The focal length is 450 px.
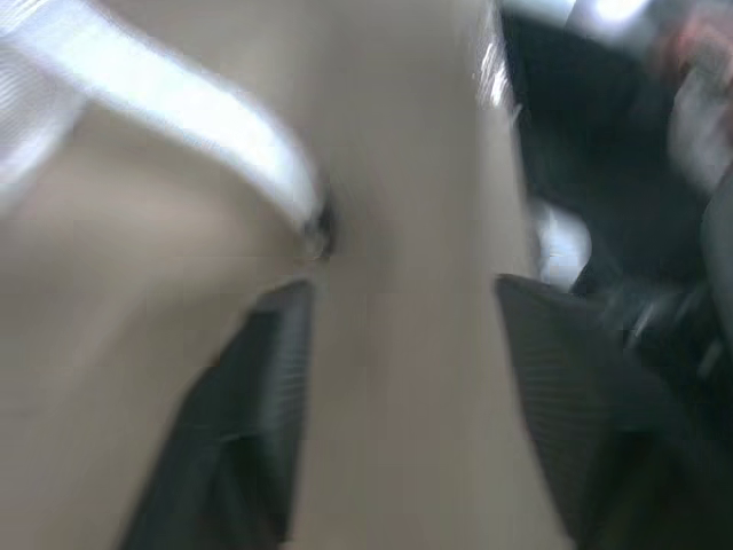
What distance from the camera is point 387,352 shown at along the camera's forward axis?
11.5 centimetres

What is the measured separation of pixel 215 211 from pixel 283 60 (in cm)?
8.1

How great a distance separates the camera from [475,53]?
0.695 feet

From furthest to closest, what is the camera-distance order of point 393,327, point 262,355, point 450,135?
point 450,135 → point 393,327 → point 262,355

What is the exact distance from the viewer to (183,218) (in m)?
0.13

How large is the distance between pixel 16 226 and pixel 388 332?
4.04 inches

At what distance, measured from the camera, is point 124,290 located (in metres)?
0.12

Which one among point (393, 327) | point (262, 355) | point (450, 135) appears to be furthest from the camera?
point (450, 135)

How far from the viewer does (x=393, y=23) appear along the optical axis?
0.689 feet

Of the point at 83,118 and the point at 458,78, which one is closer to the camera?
the point at 83,118

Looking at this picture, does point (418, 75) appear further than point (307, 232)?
Yes

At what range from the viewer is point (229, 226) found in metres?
0.13

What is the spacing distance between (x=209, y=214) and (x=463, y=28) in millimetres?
165

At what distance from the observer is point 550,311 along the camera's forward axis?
0.259ft

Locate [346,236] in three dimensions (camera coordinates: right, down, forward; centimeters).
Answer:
(-0.7, -1.1, 13.6)

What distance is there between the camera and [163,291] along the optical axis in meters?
0.12

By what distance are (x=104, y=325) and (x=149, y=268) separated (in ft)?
0.06

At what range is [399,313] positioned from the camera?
125 millimetres

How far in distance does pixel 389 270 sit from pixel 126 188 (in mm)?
80

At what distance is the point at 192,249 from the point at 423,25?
0.16 m

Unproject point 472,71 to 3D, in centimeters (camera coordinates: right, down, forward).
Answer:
(4.7, -9.0, 20.3)

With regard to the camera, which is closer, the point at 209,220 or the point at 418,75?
the point at 209,220

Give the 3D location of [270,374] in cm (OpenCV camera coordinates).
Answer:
(-1.5, 1.5, 6.7)
